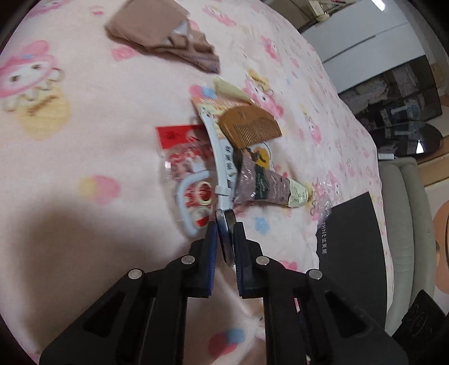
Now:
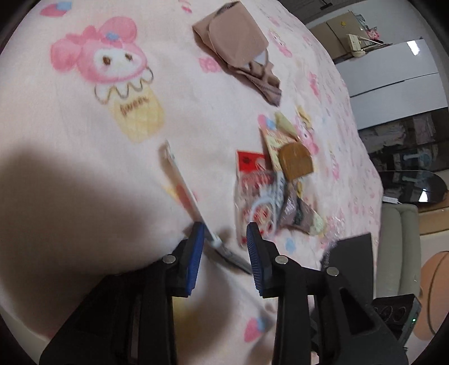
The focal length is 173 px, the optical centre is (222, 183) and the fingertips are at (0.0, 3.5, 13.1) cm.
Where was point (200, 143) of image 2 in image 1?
[109, 129]
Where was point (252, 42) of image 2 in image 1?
[167, 16]
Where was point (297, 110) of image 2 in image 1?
[248, 74]
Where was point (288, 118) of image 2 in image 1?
[232, 82]
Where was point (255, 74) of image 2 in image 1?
[179, 47]
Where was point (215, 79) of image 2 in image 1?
[129, 64]
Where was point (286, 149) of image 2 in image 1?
[230, 114]
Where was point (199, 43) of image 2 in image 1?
[111, 37]
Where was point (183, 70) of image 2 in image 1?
[91, 65]
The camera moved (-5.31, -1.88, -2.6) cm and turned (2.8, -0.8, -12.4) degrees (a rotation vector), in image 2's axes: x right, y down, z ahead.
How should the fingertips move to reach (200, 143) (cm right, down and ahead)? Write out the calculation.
In image 1: (109, 129)
Lens distortion: too large to triangulate
Estimated depth ~ 12.7 cm
Right of the camera = (x - centre x) * depth / focal length = (200 - 222) * 12.7 / 173 = -1.6 cm
Down from the camera = (y - centre y) * depth / focal length = (143 - 183) * 12.7 / 173 = -2.9 cm
From the fingertips = (right, down, depth) - fingertips = (-1.6, -2.9, 12.7) - (0.0, 3.5, 13.1) = (-1.6, -6.4, -0.4) cm
Would closing now pinch that exact spot? no
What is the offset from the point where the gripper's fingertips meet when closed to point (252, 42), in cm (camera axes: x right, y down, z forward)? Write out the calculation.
In image 1: (167, 16)
Lens distortion: too large to triangulate
Estimated depth ~ 15.0 cm
Right of the camera ~ 3.5 cm
Down from the camera ~ -16.5 cm
From the fingertips = (right, down, depth) - fingertips = (3.5, -16.5, 15.0) - (0.0, 3.5, 13.1) = (3.5, -20.0, 1.9) cm
Would closing now pinch that exact spot? no
